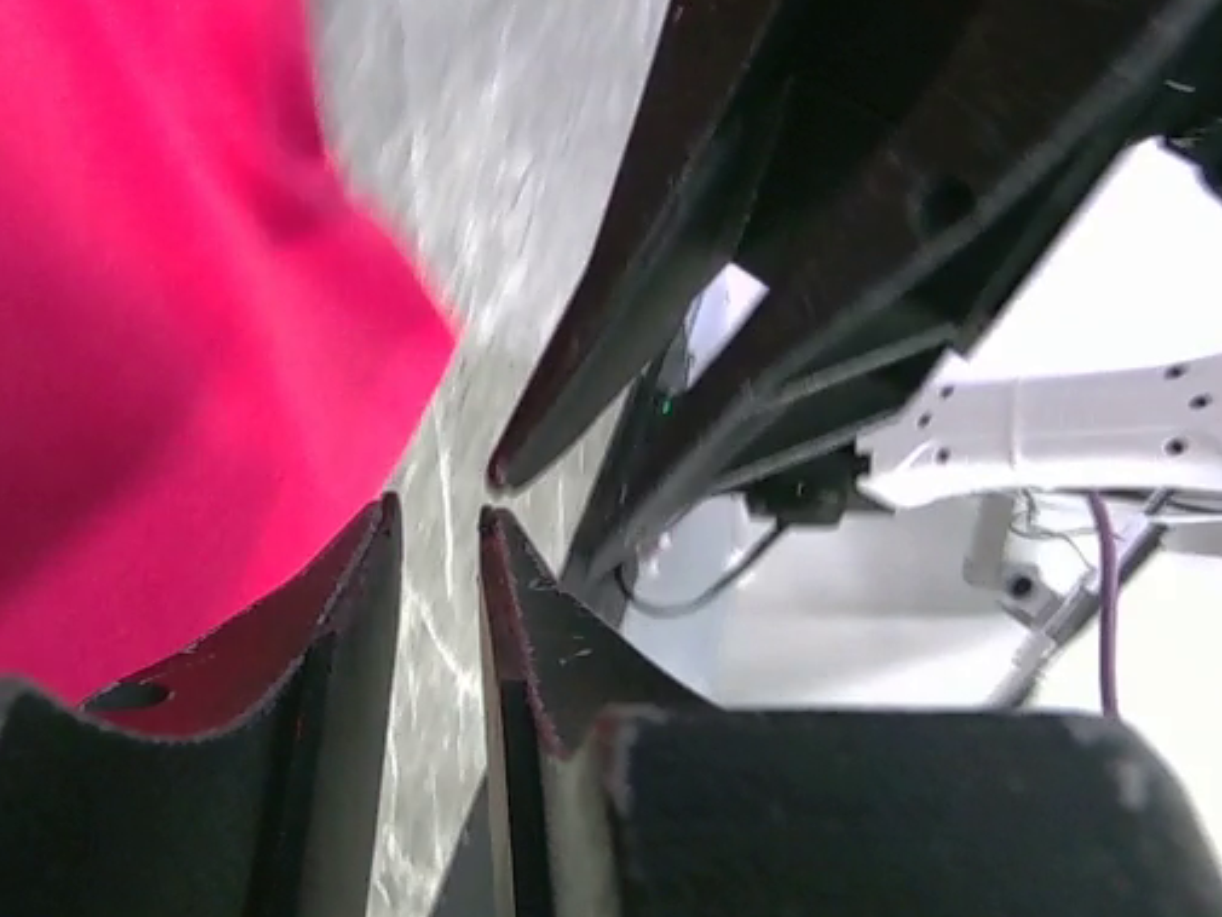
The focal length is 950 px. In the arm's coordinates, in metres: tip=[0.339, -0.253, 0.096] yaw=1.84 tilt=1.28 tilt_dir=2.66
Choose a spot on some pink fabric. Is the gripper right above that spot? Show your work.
Pink fabric: at (68, 344)
Going straight down, the gripper lands at: (124, 488)
Gap right in the picture ~ -0.013 m
Gap up in the picture ~ 0.027 m
Picture right, in the arm's axes = (cos(yaw), sin(yaw)) = (cos(1.84), sin(1.84)) = (-0.266, 0.964)
Picture up, in the arm's axes = (-sin(yaw), cos(yaw)) = (-0.964, -0.266)
Move = gap right * picture right + gap up * picture up = -0.013 * (-0.266, 0.964) + 0.027 * (-0.964, -0.266) = (-0.023, -0.020) m
Goal = tip + move = (0.339, -0.253) + (-0.023, -0.020) = (0.316, -0.273) m
Length of the move = sqrt((-0.023)**2 + (-0.020)**2) = 0.030 m
Lined up (within 0.02 m)? 0.030 >= 0.02, so no
